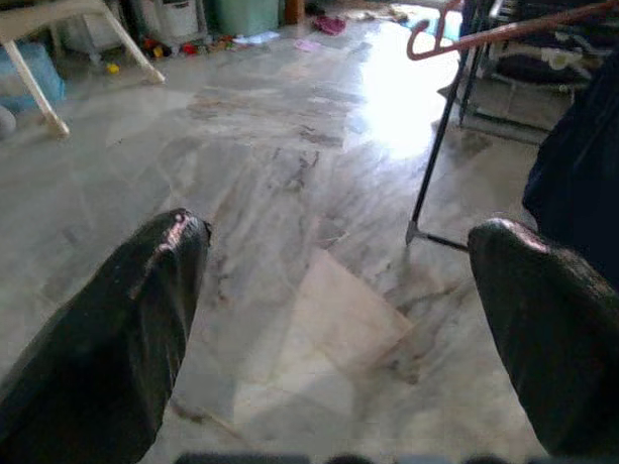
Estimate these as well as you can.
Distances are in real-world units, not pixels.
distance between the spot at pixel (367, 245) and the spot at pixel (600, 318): 1.069 metres
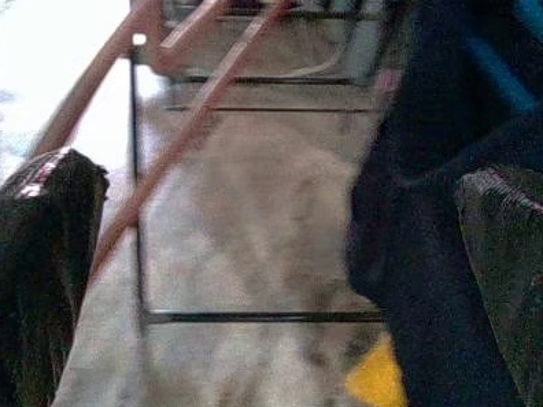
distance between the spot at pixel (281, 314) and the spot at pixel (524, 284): 0.913 metres
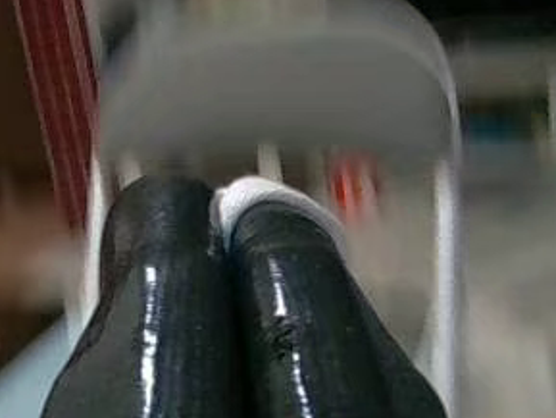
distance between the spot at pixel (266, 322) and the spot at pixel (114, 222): 0.023 metres
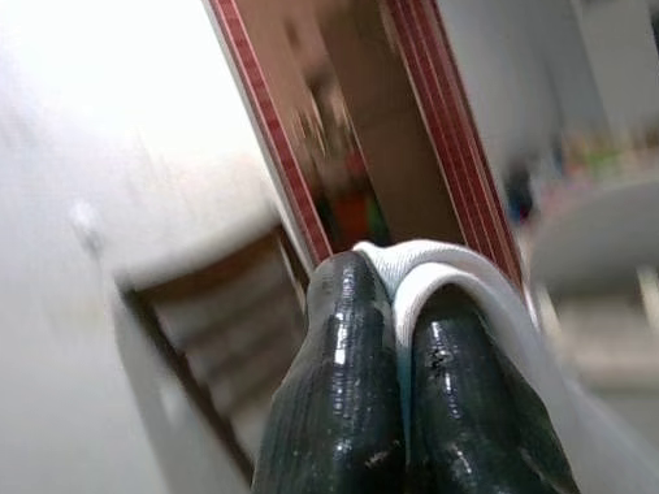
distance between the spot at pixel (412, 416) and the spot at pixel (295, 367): 0.016 metres
